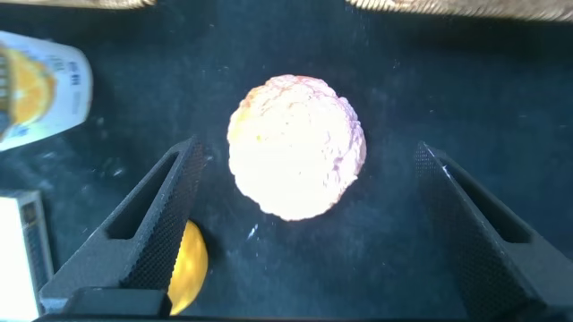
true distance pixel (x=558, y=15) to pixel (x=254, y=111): 16.5 cm.
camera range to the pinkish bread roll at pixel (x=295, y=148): 13.0 cm.
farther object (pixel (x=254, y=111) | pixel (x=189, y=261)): Pixel (x=189, y=261).
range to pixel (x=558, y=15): 15.0 cm.
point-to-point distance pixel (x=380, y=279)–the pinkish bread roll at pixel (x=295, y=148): 12.2 cm.
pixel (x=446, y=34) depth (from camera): 16.1 cm.
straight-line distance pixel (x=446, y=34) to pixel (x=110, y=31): 19.9 cm.
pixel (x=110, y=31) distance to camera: 17.8 cm.
